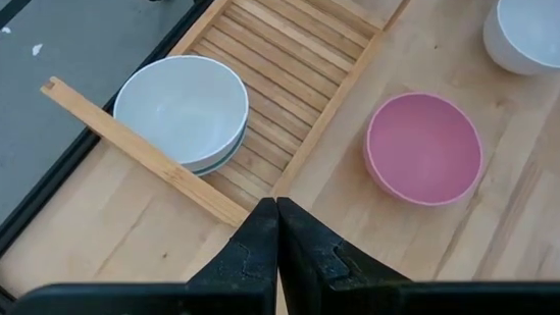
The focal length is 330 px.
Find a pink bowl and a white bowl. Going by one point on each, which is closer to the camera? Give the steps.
Pink bowl: at (422, 140), depth: about 47.5 cm
White bowl: at (182, 102), depth: about 42.1 cm
Compare the depths: 42.1 < 47.5
Answer: white bowl
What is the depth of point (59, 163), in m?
0.45
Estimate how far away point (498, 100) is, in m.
0.52
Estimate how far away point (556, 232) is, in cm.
46.7
